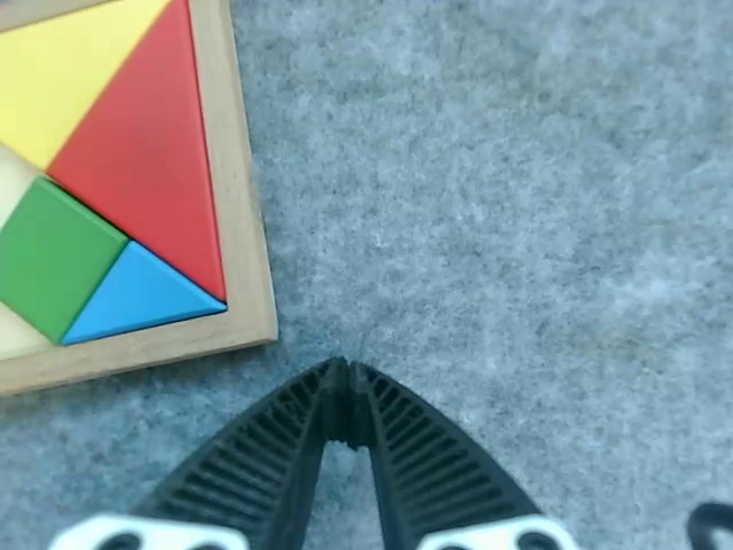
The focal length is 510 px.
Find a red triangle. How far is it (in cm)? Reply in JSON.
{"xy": [133, 160], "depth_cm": 14.7}
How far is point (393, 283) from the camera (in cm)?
14.1
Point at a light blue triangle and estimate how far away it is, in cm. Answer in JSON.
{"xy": [143, 292], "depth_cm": 14.0}
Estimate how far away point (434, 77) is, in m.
0.15
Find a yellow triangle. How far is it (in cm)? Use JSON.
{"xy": [60, 62], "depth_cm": 15.7}
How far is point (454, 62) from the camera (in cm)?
14.8
